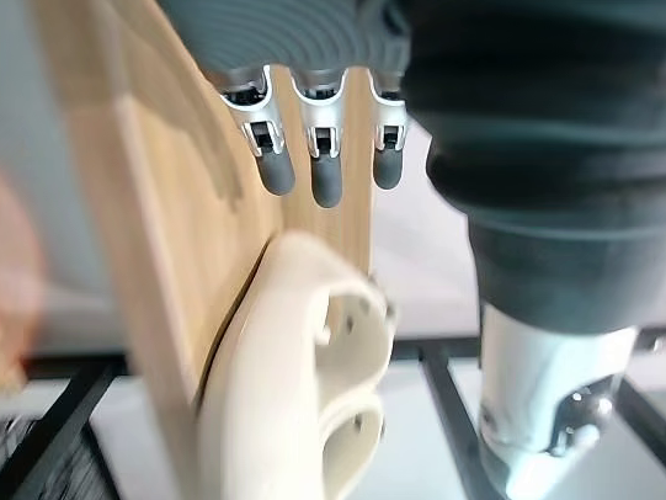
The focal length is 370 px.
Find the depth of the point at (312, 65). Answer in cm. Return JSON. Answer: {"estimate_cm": 8.5}
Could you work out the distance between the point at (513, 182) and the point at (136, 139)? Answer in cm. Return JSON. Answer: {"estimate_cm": 8.6}
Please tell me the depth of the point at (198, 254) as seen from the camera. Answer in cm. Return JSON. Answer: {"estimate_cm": 12.5}
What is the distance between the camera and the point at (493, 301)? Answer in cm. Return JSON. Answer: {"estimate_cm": 7.2}
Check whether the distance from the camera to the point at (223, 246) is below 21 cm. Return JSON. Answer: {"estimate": true}
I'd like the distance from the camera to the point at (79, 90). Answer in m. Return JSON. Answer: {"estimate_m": 0.095}
